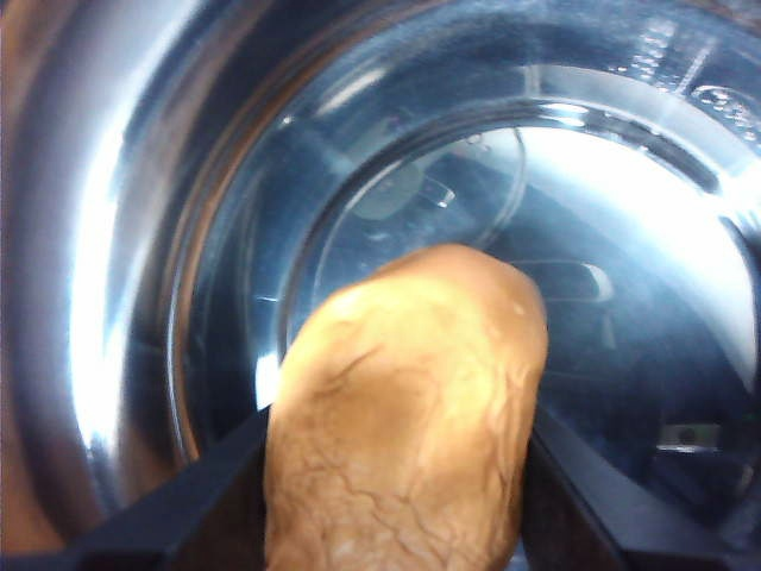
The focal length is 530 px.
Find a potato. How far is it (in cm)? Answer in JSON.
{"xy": [404, 393], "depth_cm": 9.1}
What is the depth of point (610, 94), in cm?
14.1
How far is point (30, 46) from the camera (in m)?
0.112
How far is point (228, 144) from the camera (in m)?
0.151
